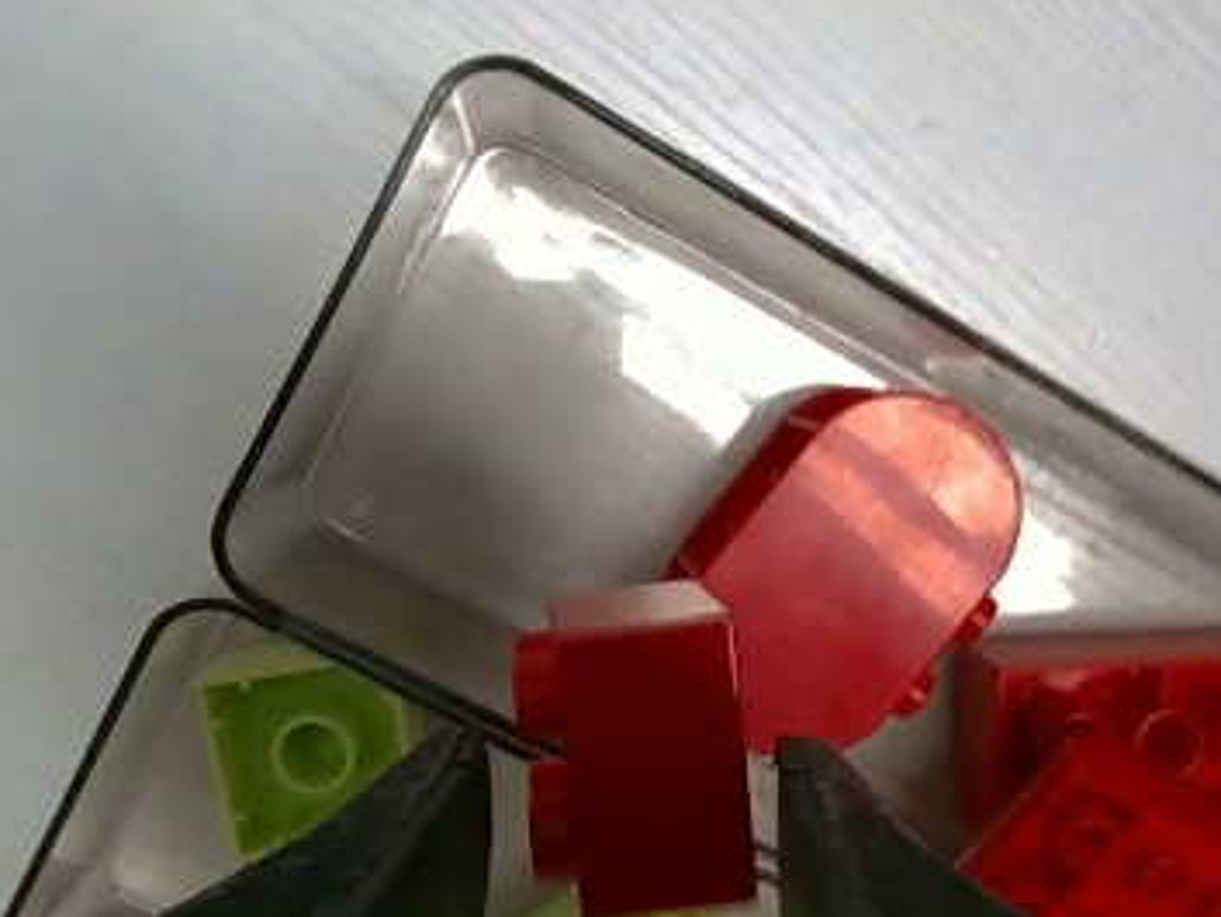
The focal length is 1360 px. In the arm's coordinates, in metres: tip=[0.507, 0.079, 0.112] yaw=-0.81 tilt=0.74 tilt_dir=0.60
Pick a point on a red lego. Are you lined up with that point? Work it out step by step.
Red lego: at (638, 749)
Spot straight below the gripper: (631, 764)
Error right in the image ≈ 0.000 m
Error up in the image ≈ 0.004 m
Image right, in the arm's axes = (cos(yaw), sin(yaw)) = (cos(-0.81), sin(-0.81)) = (0.689, -0.724)
Image up, in the arm's axes = (-sin(yaw), cos(yaw)) = (0.724, 0.689)
Move = error right × image right + error up × image up = 0.000 × (0.689, -0.724) + 0.004 × (0.724, 0.689) = (0.003, 0.003) m
New position = tip + move = (0.507, 0.079) + (0.003, 0.003) = (0.510, 0.082) m
Distance to move = √(0.003² + 0.003²) = 0.004 m
Lined up (within 0.02 m)? 0.004 < 0.02, so yes
